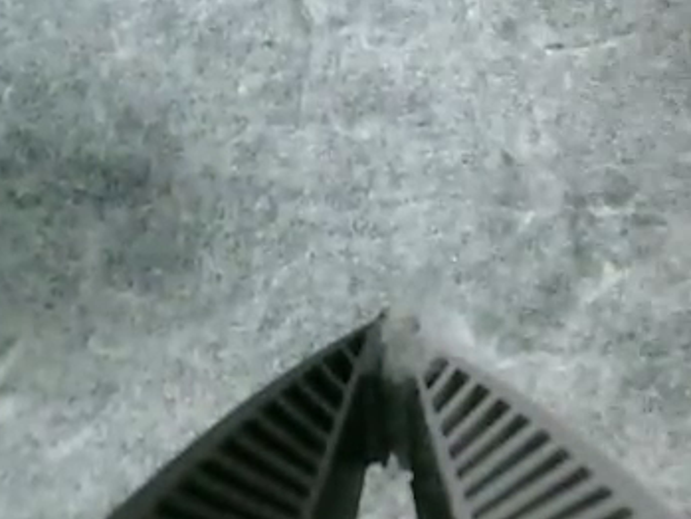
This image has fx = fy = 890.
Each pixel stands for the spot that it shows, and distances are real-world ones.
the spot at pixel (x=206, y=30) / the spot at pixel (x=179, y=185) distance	35 millimetres.
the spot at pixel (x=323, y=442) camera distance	109 millimetres.
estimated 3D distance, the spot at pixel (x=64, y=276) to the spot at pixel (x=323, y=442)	94 millimetres.
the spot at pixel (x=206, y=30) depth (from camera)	195 millimetres.
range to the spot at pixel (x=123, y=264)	186 millimetres.
